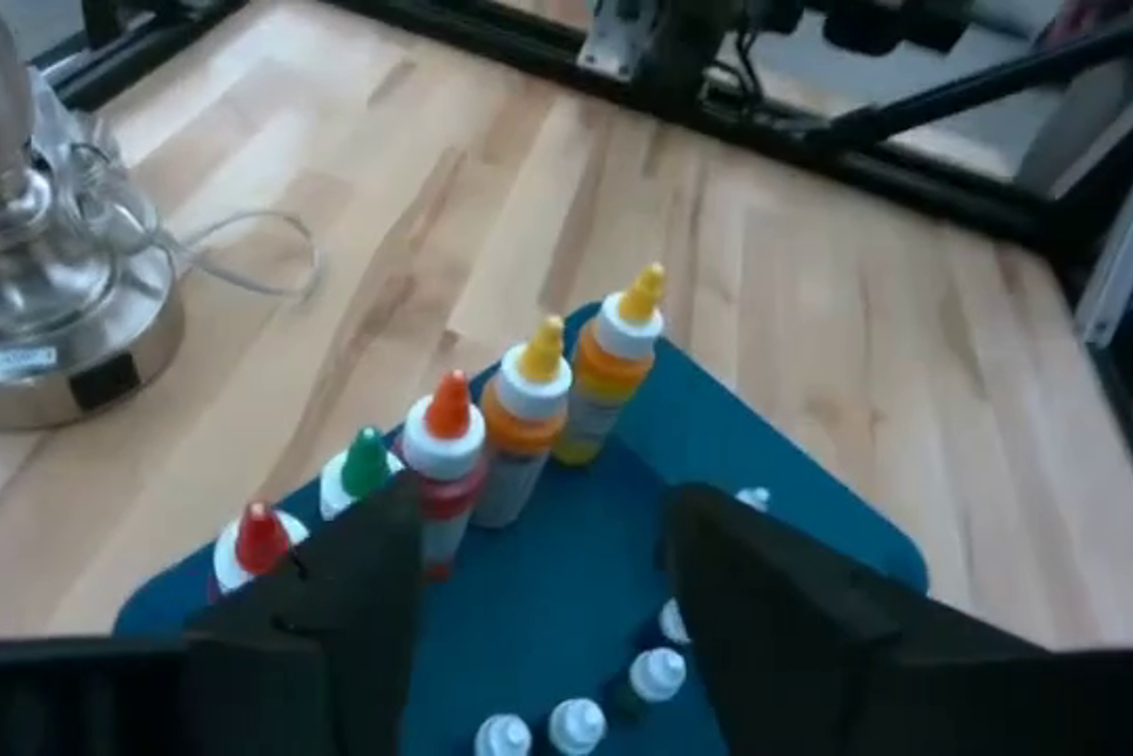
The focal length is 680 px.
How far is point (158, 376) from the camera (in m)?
0.336
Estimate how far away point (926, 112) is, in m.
0.534
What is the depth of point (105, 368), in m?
0.301
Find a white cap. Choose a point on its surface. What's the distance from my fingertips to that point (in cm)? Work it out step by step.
Where the fingertips would meet: pixel (553, 503), depth ≈ 11.0 cm
White cap: pixel (659, 664), depth ≈ 25.3 cm
Forward = object depth - fingertip depth = 25.3 - 11.0 = 14.3 cm
Right of the fingertips ≈ 5.3 cm
Down from the fingertips ≈ 8.6 cm
Straight-line distance = sqrt(forward^2 + right^2 + down^2) = sqrt(14.3^2 + 5.3^2 + 8.6^2) = 17.5 cm
